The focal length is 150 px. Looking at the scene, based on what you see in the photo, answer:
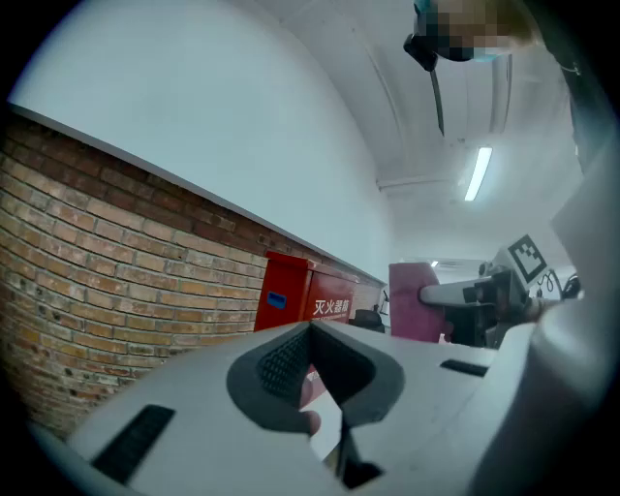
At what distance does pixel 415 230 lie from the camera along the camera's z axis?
284.7 centimetres

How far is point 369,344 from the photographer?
0.224ft

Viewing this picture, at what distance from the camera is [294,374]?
80 mm

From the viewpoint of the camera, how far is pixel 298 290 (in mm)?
364

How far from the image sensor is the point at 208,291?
1.781ft

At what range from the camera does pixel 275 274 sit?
43.4cm

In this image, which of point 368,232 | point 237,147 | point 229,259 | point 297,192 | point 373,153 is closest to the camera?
point 237,147

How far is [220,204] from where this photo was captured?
0.517 metres

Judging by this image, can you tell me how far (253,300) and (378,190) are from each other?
6.988ft

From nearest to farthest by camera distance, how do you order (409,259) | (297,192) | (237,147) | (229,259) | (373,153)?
(237,147), (229,259), (297,192), (373,153), (409,259)

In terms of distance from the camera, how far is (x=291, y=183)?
26.80 inches

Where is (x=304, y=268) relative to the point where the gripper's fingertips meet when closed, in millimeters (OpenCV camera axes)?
(-18, -2, 253)

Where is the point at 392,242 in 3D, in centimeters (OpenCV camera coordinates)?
(187.0, -12.4, 298.9)

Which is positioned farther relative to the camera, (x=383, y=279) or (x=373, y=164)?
(x=383, y=279)

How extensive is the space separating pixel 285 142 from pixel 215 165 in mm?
378

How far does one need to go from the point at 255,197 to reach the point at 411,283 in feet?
1.864

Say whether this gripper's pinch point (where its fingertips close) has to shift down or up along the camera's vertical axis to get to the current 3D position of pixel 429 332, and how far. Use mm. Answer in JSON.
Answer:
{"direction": "down", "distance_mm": 65}

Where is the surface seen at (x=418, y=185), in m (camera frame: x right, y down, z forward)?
(1.692, -0.964, 1.833)

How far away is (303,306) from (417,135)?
2257 mm

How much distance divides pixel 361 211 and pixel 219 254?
1317 mm

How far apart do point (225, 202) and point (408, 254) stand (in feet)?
11.448

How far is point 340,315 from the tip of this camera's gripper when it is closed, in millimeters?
455

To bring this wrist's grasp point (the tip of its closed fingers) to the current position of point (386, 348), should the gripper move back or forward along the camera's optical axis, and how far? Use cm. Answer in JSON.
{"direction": "back", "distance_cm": 4.7}

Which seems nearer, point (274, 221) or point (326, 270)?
point (326, 270)

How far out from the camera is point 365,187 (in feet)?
4.968

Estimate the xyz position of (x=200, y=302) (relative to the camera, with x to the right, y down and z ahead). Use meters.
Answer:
(-0.455, 0.229, 0.511)

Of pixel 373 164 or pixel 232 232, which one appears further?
pixel 373 164
